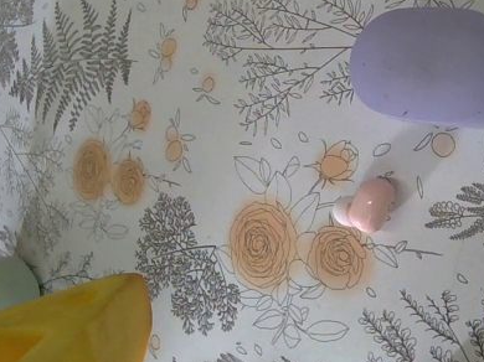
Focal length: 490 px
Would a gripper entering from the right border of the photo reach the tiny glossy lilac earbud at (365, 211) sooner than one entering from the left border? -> yes
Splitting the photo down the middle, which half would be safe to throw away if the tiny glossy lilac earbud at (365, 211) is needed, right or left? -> left
